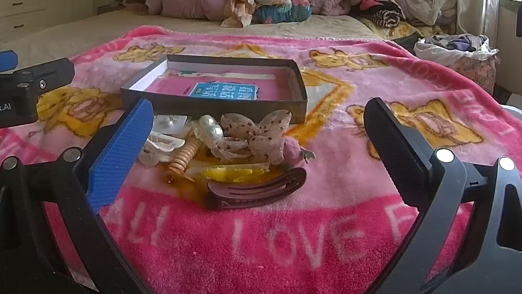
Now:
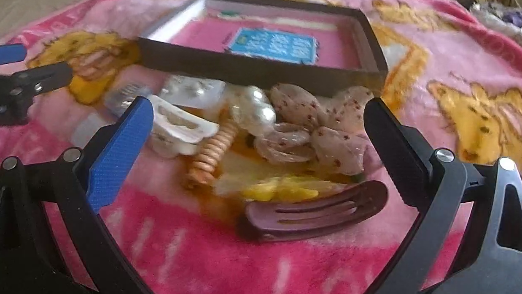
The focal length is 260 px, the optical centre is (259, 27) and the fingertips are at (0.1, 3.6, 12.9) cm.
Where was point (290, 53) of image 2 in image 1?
[236, 97]
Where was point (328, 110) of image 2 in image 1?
[261, 127]
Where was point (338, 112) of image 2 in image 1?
[267, 127]
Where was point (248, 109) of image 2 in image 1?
[205, 129]
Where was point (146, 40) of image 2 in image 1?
[125, 90]
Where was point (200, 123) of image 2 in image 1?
[173, 140]
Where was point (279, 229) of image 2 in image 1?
[231, 197]
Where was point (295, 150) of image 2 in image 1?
[238, 151]
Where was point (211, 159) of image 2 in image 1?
[182, 161]
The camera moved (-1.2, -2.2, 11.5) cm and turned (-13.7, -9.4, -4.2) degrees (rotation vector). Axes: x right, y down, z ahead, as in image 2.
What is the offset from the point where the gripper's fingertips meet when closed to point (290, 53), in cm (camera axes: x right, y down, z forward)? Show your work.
Match in image 1: (236, 97)
Lens distortion: too large to triangulate
Depth by eye ~ 35.9 cm
Right of the camera = (x - centre x) * depth / focal length = (290 - 259) * 35.9 / 260 = 4.3 cm
Down from the camera = (y - centre y) * depth / focal length = (53 - 27) * 35.9 / 260 = 3.6 cm
Offset = (right, down, depth) - fingertips = (4.3, 3.6, 35.9) - (0.1, 3.6, 12.9) = (4.2, 0.0, 23.0) cm
If I closed now, would that point be between the fingertips? no
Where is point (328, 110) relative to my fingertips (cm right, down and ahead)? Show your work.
Match in image 1: (261, 127)
Lens distortion: small
Without the rotation = (261, 127) rotated by (13.7, 9.4, 4.2) degrees = (298, 63)
Parallax in y = 63 - 110 = -47 px
Pixels from centre = 63 - 27 = 36 px
Depth = (focal length * move down - pixels from centre * move ahead) / parallax = (260 * (-2.2) - 36 * 11.5) / (-47) = (-572 - 414) / (-47) = -986 / (-47) = 21.0 cm
Right of the camera ~ 6.0 cm
Down from the camera ~ 7.1 cm
Offset = (right, down, depth) - fingertips = (6.0, 7.1, 21.0) - (0.1, 3.6, 12.9) = (5.9, 3.5, 8.1) cm
If I closed now, would that point be between the fingertips? no
